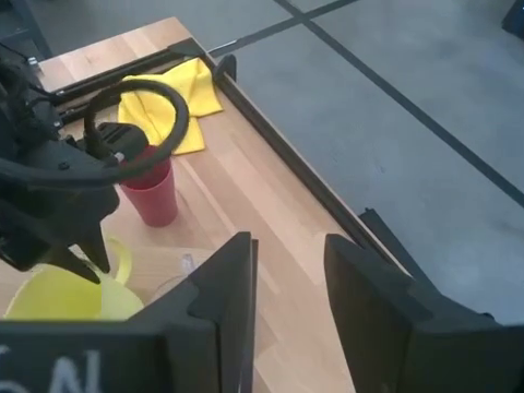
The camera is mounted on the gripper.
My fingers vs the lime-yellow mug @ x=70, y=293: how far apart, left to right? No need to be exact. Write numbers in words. left: seventeen centimetres
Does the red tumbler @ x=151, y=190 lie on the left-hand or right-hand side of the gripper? left
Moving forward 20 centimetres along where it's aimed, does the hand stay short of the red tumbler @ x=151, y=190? yes
